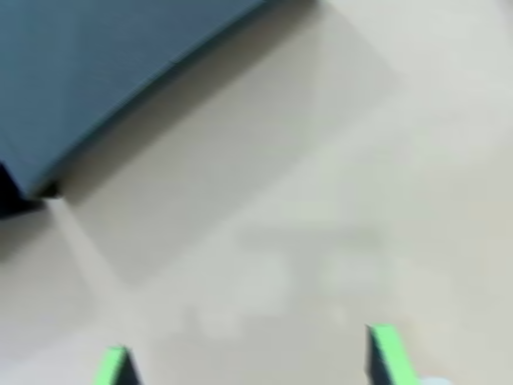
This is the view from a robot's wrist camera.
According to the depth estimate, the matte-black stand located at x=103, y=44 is 207 mm from the camera.
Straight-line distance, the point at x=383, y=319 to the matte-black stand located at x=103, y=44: 217 mm.
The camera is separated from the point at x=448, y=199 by 238 mm.
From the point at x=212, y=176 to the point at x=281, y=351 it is 113 mm.
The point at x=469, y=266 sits 229 mm from the camera.
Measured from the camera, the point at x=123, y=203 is 263 mm away.
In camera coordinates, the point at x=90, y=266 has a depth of 259 mm.
